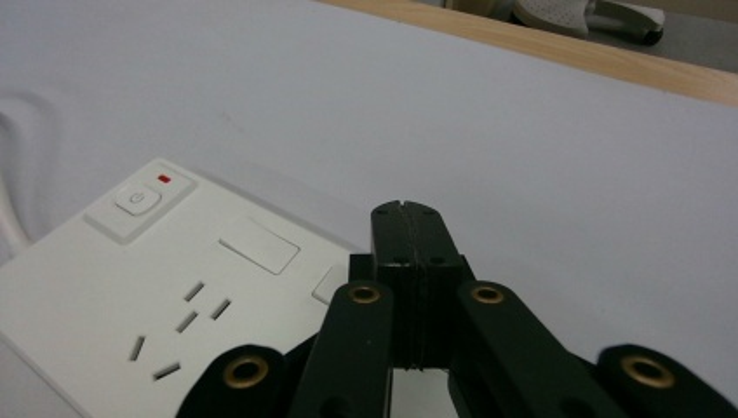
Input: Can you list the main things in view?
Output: Black gripper, white power strip, white cable, pale tabletop, wooden edge
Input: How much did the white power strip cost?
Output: I can't tell what the power strip cost from a photo.
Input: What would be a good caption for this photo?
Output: A closed black gripper hovers beside a white power strip on a pale surface.
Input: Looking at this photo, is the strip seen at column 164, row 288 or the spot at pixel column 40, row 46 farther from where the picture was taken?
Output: the spot at pixel column 40, row 46
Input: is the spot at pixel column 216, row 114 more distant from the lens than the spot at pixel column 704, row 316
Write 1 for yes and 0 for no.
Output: 1
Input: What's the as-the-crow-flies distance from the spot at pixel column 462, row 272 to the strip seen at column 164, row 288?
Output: roughly 10.4 cm
